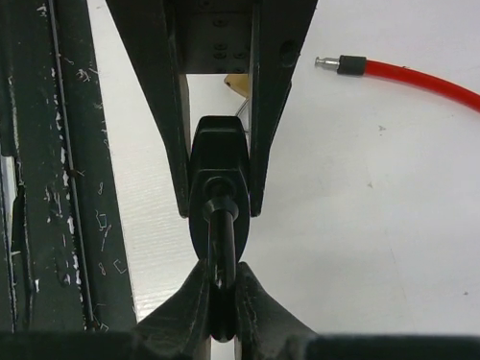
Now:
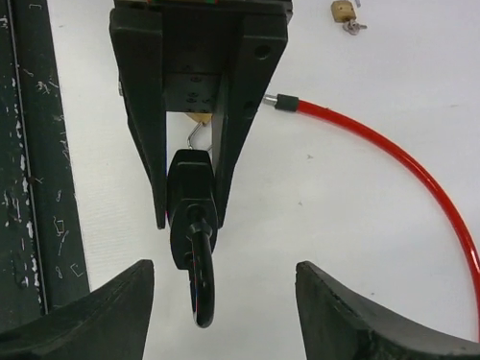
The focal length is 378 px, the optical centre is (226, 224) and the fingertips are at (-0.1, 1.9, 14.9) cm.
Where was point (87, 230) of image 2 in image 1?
[128, 224]
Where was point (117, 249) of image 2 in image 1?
[159, 243]
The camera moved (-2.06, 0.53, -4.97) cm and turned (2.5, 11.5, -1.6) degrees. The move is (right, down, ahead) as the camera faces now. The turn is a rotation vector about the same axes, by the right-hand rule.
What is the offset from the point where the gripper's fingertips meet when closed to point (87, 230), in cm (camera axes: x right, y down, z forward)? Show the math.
Match in image 1: (128, 224)
Lens distortion: small
Without the rotation = (128, 224) rotated by (-2.5, -11.5, 1.6) degrees = (41, 237)
Shift in x = 41 - 87 = -46 px
Pixels from centre = 41 - 226 = -185 px
Depth = (focal length · move right - pixels from centre · move ahead) / shift = (378 · (-2.06) - (-185) · (-4.97)) / (-46) = (-778.68 - 919.45) / (-46) = -1698.13 / (-46) = 36.9 cm
Right of the camera = (x - centre x) · depth / focal length = (87 - 226) · 36.9 / 378 = -13.6 cm
Down from the camera = (y - centre y) · depth / focal length = (230 - 224) · 36.9 / 378 = 0.6 cm
From the fingertips = (right, down, depth) - fingertips = (-13.6, 0.6, 36.9) - (-0.1, 1.9, 14.9) = (-13.5, -1.3, 22.0) cm
Would closing now pinch that exact spot? no
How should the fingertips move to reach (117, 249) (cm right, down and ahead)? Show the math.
Match in image 1: (159, 243)
Lens distortion: small
Without the rotation = (159, 243) rotated by (-2.5, -11.5, 1.6) degrees = (76, 258)
Shift in x = 76 - 117 = -41 px
Pixels from centre = 76 - 226 = -150 px
Depth = (focal length · move right - pixels from centre · move ahead) / shift = (378 · (-2.06) - (-150) · (-4.97)) / (-41) = (-778.68 - 745.5) / (-41) = -1524.18 / (-41) = 37.2 cm
Right of the camera = (x - centre x) · depth / focal length = (117 - 226) · 37.2 / 378 = -10.7 cm
Down from the camera = (y - centre y) · depth / focal length = (249 - 224) · 37.2 / 378 = 2.5 cm
From the fingertips = (right, down, depth) - fingertips = (-10.7, 2.5, 37.2) - (-0.1, 1.9, 14.9) = (-10.6, 0.6, 22.3) cm
Would closing now pinch that exact spot? no
